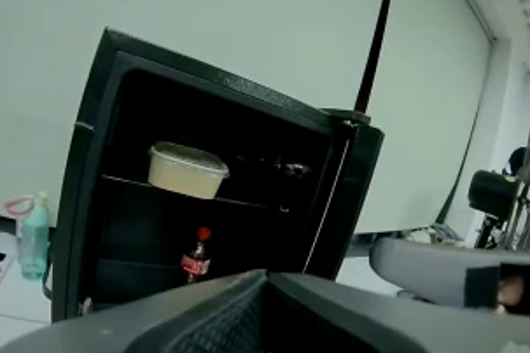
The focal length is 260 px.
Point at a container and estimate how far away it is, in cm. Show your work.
Position in the image: (177, 168)
Opposite edges: (150, 161), (221, 180)
Apparent size = √((221 - 150)² + (180 - 161)²) = 73 px
True size ≈ 10.2 cm
Distance from the camera = focal length · true size / apparent size = 260 · 10.2 / 73 = 36.3 cm
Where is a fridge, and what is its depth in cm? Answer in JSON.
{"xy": [291, 200], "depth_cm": 45.8}
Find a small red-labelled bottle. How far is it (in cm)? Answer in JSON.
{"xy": [193, 264], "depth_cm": 51.0}
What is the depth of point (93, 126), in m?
0.26
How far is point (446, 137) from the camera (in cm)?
181.7
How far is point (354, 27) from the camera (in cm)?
117.0
